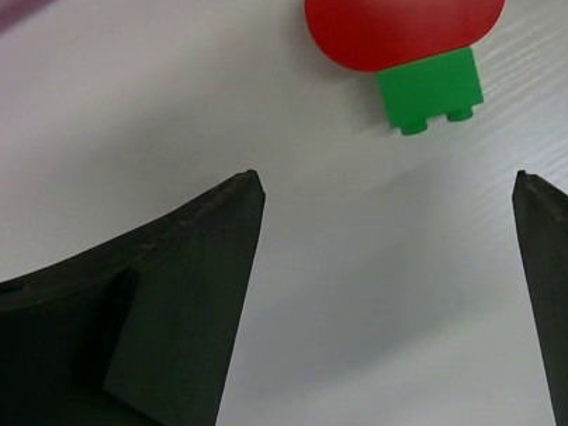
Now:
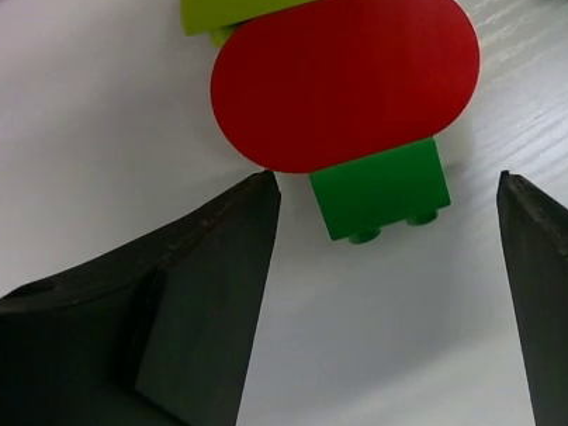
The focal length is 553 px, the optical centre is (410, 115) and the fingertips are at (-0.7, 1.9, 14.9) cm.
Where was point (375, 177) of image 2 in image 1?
[426, 77]
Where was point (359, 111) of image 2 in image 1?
[416, 22]
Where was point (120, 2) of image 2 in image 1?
out of view
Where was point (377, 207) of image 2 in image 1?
[426, 102]
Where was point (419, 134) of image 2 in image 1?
[461, 42]
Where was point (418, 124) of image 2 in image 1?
[460, 33]
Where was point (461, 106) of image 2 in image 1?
[493, 21]
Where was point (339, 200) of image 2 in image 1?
[398, 94]
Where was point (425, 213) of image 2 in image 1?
[462, 108]
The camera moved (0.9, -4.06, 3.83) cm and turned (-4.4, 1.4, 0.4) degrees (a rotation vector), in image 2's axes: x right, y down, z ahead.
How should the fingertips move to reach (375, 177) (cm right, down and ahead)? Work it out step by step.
In image 1: (426, 77)
Lens distortion: small
Corrected for the turn = (426, 77) rotated by (4.4, -1.4, -0.4) degrees = (412, 34)
Shift in y = 34 − 177 = -143 px
Pixels from centre = 34 − 115 = -81 px
Depth = (focal length × move down − pixels from centre × move ahead) / shift = (553 × (-4.06) − (-81) × 3.83) / (-143) = (-2245.18 − (-310.23)) / (-143) = -1934.95 / (-143) = 13.5 cm
Right of the camera = (x − centre x) × depth / focal length = (375 − 410) × 13.5 / 553 = -0.9 cm
Down from the camera = (y − centre y) × depth / focal length = (177 − 115) × 13.5 / 553 = 1.5 cm
From the fingertips = (right, down, depth) − fingertips = (-0.9, 1.5, 13.5) − (-0.7, 1.9, 14.9) = (-0.2, -0.4, -1.4) cm
Between the fingers? maybe
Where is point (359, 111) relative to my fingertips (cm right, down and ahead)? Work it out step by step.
In image 1: (416, 22)
Lens distortion: small
Corrected for the turn = (416, 22) rotated by (4.4, -1.4, -0.4) degrees = (402, -22)
Shift in y = -22 − 111 = -133 px
Pixels from centre = -22 − 115 = -137 px
Depth = (focal length × move down − pixels from centre × move ahead) / shift = (553 × (-4.06) − (-137) × 3.83) / (-133) = (-2245.18 − (-524.71)) / (-133) = -1720.47 / (-133) = 12.9 cm
Right of the camera = (x − centre x) × depth / focal length = (359 − 410) × 12.9 / 553 = -1.2 cm
Down from the camera = (y − centre y) × depth / focal length = (111 − 115) × 12.9 / 553 = -0.1 cm
From the fingertips = (right, down, depth) − fingertips = (-1.2, -0.1, 12.9) − (-0.7, 1.9, 14.9) = (-0.5, -2.0, -2.0) cm
Between the fingers? no
